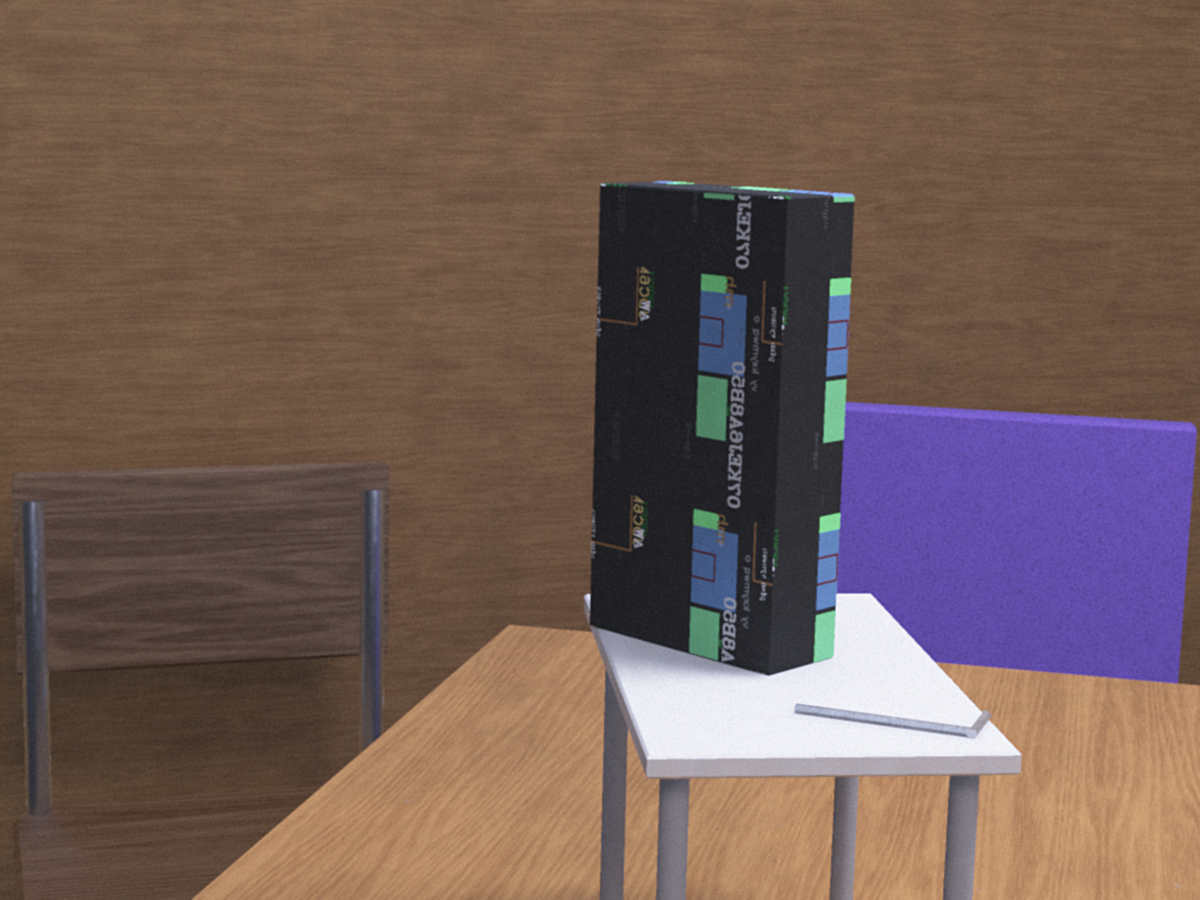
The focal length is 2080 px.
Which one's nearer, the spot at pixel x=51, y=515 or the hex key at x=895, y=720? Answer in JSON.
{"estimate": "hex key at x=895, y=720"}
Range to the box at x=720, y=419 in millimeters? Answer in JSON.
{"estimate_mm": 751}
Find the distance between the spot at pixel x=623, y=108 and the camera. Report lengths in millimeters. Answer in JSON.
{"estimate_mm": 2675}
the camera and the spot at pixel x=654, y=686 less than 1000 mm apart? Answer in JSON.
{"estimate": true}
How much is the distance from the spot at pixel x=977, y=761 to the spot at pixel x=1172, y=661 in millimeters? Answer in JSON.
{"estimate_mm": 1442}
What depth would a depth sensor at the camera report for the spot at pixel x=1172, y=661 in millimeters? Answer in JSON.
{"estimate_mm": 2039}
